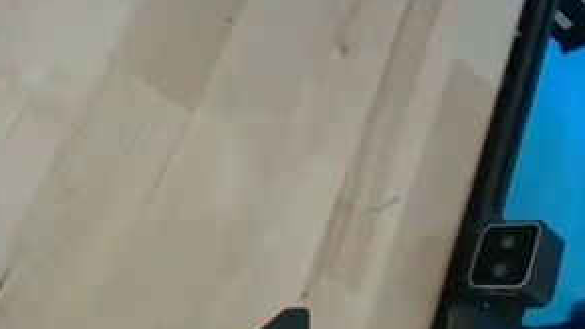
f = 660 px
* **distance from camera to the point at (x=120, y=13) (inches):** 12.9
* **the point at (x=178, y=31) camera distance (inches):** 13.5
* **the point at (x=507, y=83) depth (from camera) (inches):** 18.7
